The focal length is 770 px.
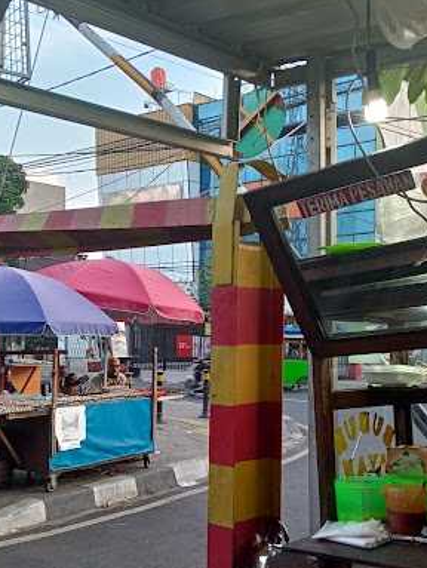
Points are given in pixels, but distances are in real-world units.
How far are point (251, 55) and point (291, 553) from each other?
2.73m

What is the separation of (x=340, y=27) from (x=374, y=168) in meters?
1.71

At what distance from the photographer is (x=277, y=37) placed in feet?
13.9

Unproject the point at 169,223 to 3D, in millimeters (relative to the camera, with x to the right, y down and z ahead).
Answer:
(-225, -309, 4017)

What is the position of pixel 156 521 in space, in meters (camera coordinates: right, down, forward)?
(-0.60, 2.49, 7.96)

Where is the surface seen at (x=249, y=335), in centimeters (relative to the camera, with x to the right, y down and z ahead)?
(17, 24, 359)

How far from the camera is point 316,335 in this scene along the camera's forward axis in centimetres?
308

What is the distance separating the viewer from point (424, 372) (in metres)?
3.69

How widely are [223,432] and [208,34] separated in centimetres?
209

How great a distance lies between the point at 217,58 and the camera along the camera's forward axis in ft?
14.2

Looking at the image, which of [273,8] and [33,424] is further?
[33,424]

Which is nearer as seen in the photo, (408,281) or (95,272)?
(408,281)

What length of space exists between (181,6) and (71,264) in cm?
803

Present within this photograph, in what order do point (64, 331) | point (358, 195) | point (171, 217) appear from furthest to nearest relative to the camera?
1. point (64, 331)
2. point (171, 217)
3. point (358, 195)

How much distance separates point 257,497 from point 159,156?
108 feet

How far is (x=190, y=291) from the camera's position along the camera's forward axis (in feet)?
127

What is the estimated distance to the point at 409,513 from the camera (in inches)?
121

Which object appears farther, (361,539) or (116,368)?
(116,368)

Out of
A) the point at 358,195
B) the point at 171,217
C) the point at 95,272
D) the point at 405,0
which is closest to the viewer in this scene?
the point at 358,195

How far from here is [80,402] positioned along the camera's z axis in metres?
9.23

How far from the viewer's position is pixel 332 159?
4581mm

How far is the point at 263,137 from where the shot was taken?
4.40 meters

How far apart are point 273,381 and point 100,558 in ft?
12.0
